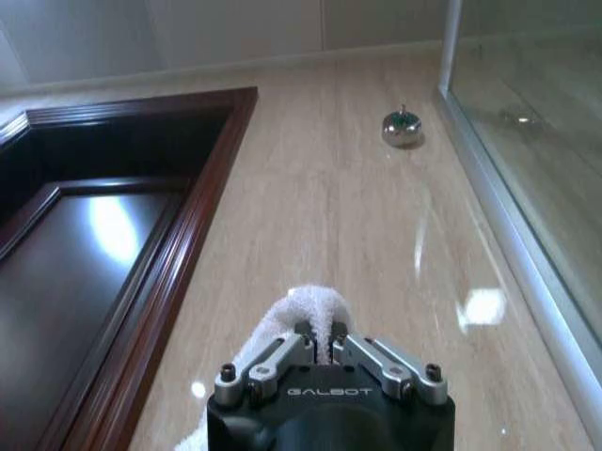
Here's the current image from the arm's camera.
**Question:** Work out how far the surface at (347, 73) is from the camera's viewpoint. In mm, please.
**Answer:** 1021 mm

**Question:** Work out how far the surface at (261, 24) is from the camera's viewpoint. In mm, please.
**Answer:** 1095 mm

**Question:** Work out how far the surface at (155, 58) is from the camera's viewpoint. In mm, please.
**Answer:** 1182 mm

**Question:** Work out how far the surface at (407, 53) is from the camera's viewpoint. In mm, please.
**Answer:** 1074 mm

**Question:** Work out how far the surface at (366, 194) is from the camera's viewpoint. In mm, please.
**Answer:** 605 mm

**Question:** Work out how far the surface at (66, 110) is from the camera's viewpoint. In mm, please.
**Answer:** 1040 mm

